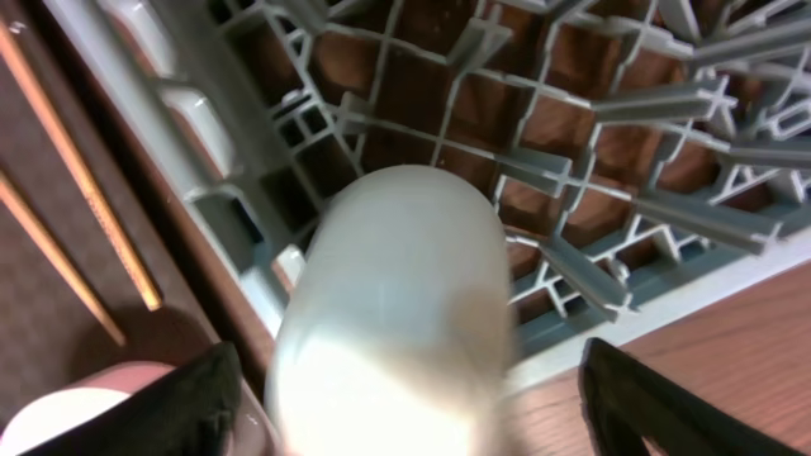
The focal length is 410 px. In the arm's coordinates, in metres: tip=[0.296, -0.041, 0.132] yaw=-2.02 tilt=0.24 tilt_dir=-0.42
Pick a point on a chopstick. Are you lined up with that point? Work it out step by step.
Chopstick: at (80, 165)
Spot straight below the gripper: (405, 241)
Error right in the picture ~ -0.180 m
Error up in the picture ~ 0.042 m
Picture right, in the arm's axes = (cos(yaw), sin(yaw)) = (cos(-2.02), sin(-2.02)) = (-0.434, -0.901)
Picture up, in the arm's axes = (-sin(yaw), cos(yaw)) = (0.901, -0.434)
Move = error right * picture right + error up * picture up = -0.180 * (-0.434, -0.901) + 0.042 * (0.901, -0.434) = (0.116, 0.144) m
Goal = tip + move = (0.296, -0.041) + (0.116, 0.144) = (0.412, 0.103) m
Length of the move = sqrt(0.116**2 + 0.144**2) = 0.185 m
Lined up (within 0.02 m)? 0.185 >= 0.02, so no
